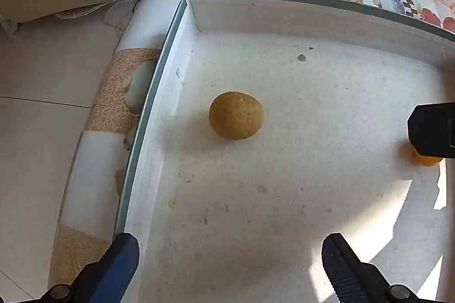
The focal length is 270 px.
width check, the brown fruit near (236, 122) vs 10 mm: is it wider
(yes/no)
yes
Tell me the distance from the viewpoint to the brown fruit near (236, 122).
roughly 129 mm
